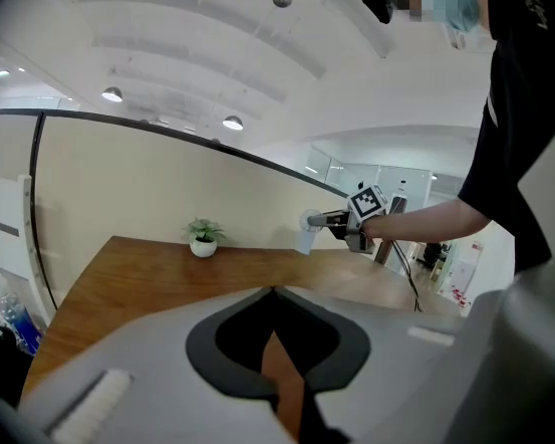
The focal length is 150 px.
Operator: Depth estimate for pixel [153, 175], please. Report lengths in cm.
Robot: ~27.6cm.
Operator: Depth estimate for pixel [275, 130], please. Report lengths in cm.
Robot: ~396.2cm.
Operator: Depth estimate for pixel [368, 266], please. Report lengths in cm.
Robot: ~60.4cm.
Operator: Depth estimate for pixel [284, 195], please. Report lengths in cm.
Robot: ~48.4cm.
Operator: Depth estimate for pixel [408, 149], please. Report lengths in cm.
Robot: ~260.3cm.
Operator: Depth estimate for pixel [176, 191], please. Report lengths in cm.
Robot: ~31.5cm.
